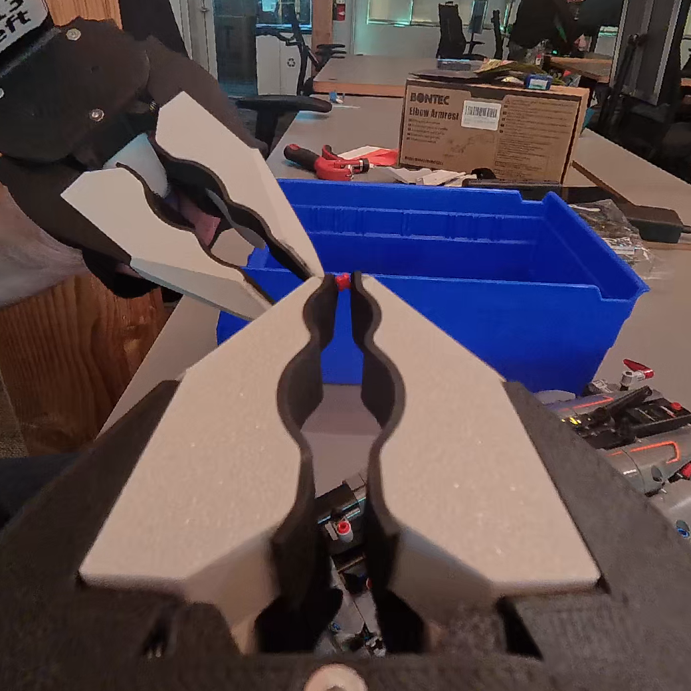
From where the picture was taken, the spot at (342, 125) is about 1281 millimetres away.
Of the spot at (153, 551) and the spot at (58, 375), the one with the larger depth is the spot at (58, 375).
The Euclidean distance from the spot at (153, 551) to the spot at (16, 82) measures 225 millimetres.
